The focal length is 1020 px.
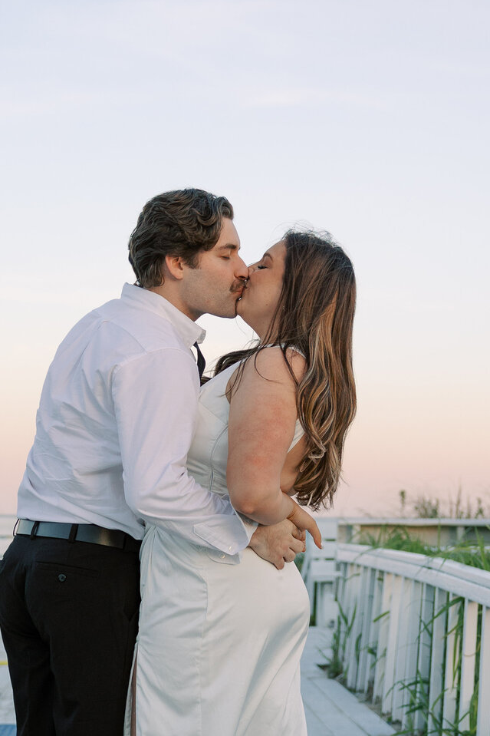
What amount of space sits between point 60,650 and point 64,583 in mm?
138

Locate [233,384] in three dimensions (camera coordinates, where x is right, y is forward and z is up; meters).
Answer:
(-0.02, 2.04, -0.03)

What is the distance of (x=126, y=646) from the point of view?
2076 millimetres

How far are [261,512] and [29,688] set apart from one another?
0.66 metres

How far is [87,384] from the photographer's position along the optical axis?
204cm

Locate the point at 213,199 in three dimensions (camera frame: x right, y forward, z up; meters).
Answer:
(-0.07, 2.14, 0.35)

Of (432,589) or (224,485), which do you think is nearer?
(224,485)

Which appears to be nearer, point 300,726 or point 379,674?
point 300,726

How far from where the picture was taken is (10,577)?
7.01 feet

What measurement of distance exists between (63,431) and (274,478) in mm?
458

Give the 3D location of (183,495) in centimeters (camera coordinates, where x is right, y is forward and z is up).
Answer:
(-11, 189, -24)

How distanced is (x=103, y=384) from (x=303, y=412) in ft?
1.31

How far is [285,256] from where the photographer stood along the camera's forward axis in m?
2.16

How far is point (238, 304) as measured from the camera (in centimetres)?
222

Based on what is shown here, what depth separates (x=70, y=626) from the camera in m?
2.04

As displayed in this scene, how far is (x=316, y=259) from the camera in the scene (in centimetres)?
214

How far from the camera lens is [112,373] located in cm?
198

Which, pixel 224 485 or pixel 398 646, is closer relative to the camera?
pixel 224 485

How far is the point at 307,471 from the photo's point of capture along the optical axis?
217 centimetres

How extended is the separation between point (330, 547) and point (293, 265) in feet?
18.2

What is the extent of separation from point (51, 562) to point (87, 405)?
0.33 m
